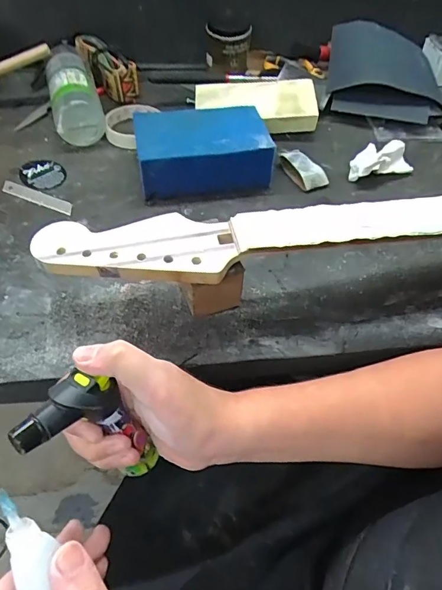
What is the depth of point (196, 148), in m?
0.510
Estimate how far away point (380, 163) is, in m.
0.547
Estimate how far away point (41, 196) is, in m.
0.521
